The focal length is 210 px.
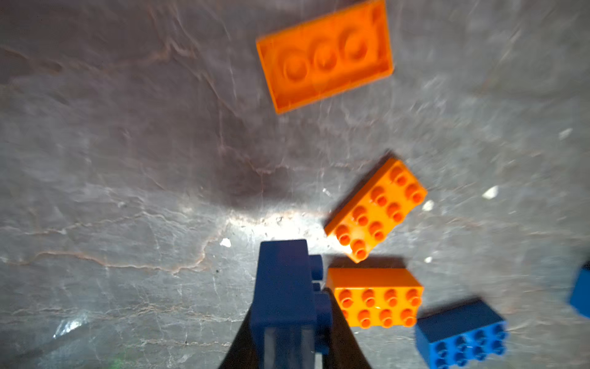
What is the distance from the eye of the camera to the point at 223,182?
128 mm

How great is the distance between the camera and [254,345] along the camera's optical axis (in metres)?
0.065

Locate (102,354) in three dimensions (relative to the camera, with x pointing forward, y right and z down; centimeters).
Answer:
(15.4, -14.1, 11.9)

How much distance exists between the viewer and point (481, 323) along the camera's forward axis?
0.538ft

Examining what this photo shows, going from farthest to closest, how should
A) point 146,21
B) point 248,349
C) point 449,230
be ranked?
point 449,230 → point 146,21 → point 248,349

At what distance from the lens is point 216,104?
0.116 m

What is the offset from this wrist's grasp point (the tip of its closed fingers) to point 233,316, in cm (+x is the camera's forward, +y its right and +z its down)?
(6.3, -4.4, 4.3)

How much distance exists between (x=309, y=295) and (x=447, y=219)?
13.6cm

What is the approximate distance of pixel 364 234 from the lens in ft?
0.450

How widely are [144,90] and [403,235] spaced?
0.606 ft

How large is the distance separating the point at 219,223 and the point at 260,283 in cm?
7.0

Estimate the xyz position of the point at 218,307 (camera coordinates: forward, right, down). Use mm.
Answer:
(153, -54, 86)

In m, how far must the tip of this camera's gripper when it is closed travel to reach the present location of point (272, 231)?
0.053

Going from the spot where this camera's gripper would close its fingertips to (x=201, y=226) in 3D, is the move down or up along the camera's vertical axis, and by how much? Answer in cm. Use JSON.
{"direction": "up", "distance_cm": 2.5}

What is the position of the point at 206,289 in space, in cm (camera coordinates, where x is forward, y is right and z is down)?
(14.8, -6.2, 7.1)

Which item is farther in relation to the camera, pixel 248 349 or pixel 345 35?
pixel 345 35

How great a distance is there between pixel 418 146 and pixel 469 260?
0.105 metres

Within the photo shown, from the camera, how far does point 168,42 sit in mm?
106

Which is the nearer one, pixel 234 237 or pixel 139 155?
pixel 139 155

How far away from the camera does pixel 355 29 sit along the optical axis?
0.102m

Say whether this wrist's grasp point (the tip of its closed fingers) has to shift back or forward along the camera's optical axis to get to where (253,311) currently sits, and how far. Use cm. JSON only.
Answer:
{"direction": "back", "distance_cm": 2.7}

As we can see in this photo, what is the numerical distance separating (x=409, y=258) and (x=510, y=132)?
4.12 inches

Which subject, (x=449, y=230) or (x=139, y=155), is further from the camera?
(x=449, y=230)

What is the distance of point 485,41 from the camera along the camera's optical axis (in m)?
0.122

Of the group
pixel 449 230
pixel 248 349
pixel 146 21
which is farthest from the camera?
pixel 449 230

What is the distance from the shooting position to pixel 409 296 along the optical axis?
0.143 metres

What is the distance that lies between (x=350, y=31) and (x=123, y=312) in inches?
8.59
